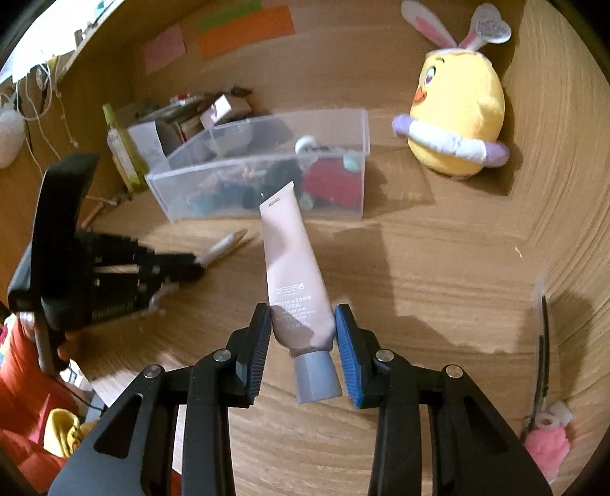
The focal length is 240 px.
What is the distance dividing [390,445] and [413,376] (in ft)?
0.095

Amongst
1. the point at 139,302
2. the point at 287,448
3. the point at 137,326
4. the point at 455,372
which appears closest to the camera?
the point at 455,372

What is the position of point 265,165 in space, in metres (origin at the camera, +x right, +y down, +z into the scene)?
(-0.032, -0.078, 0.199)

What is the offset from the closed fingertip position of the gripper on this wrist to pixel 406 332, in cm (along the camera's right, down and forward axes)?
(7.0, 1.7, 1.2)

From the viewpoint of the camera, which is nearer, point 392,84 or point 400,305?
point 400,305

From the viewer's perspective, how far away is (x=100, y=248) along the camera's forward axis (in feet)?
0.483

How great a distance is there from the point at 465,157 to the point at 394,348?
0.193 m

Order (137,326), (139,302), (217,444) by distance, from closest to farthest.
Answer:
1. (217,444)
2. (139,302)
3. (137,326)

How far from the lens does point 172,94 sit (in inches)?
15.50

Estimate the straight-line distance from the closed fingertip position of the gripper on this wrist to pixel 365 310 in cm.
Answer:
5.4

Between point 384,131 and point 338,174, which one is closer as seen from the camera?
point 338,174

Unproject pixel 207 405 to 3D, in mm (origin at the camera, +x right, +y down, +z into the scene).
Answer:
(-26, 43, 52)

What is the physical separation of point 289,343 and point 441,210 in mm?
210

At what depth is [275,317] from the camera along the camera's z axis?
11.5cm

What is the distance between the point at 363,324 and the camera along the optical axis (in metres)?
0.152

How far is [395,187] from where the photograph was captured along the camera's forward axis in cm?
25.6

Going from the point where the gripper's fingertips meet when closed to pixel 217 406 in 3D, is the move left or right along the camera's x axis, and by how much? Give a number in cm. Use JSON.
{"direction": "left", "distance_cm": 2.5}

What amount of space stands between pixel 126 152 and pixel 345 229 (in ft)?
1.446

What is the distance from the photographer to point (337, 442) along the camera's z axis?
101 millimetres

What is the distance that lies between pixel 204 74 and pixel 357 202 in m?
0.429

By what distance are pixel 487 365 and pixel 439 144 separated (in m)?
0.202

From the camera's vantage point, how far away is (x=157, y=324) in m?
0.178

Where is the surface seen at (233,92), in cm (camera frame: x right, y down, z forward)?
(-12.2, -29.1, 34.1)

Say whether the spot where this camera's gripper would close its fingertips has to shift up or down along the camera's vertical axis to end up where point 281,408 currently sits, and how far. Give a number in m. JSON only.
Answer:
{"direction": "down", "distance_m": 0.058}

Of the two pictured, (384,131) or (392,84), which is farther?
(384,131)

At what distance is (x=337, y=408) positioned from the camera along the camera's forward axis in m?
0.116

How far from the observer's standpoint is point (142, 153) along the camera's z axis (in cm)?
36.3
